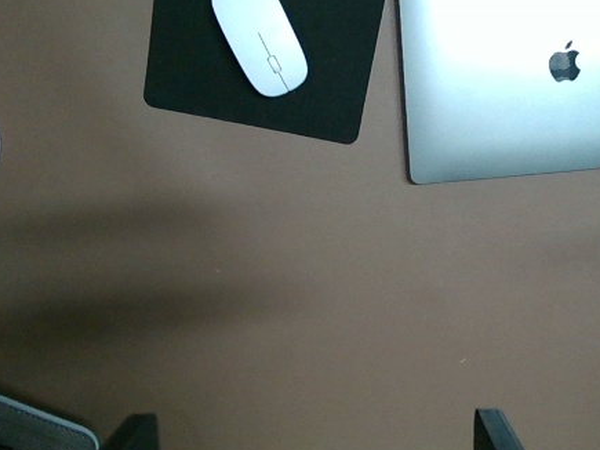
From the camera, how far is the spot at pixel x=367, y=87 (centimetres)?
Around 50.3 centimetres.
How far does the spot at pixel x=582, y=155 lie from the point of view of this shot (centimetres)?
Approximately 49.9 centimetres.
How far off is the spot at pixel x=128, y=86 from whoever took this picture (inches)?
The depth is 20.4 inches.
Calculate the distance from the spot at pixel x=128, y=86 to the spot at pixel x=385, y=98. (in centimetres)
Somewhere around 24.2 centimetres.
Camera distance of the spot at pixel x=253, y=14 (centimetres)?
It's roughly 47.3 centimetres from the lens.
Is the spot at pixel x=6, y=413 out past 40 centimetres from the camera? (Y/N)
Y
